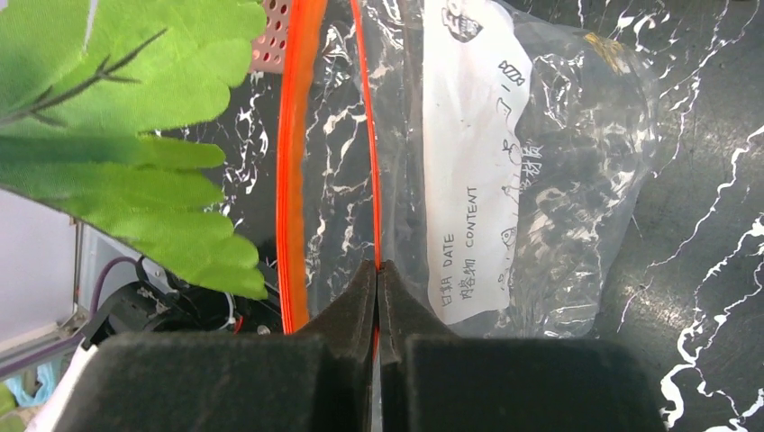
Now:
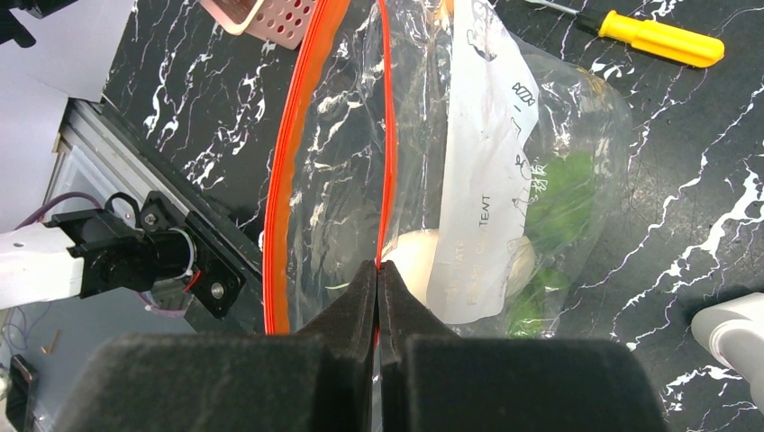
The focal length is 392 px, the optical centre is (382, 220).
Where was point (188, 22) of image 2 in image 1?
hidden
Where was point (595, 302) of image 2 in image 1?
[670, 279]
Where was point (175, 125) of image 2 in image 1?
hidden
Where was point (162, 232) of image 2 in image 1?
[196, 287]
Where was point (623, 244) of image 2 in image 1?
[691, 211]
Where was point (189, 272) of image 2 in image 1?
[232, 320]
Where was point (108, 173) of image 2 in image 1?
hidden
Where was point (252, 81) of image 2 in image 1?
[248, 114]
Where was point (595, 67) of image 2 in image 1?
[621, 22]
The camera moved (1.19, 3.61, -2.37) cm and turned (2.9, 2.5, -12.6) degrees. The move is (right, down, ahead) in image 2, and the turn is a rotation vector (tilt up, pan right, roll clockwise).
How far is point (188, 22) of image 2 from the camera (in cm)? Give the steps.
In image 1: hidden, so can't triangulate
Depth by eye: about 49.6 cm
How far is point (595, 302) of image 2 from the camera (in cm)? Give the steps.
In image 1: (670, 279)
Lens distortion: small
With the camera's turn undone = (670, 279) rotated by (-2.9, -2.5, 12.6) degrees = (627, 356)
Shift in y = 356 - 302 = 54 px
Pixels from centre = 356 - 220 = 136 px
Depth = (focal length * move down - pixels from centre * move ahead) / shift = (392 * 3.61 - 136 * (-2.37)) / 54 = (1415.12 - (-322.32)) / 54 = 1737.44 / 54 = 32.2 cm
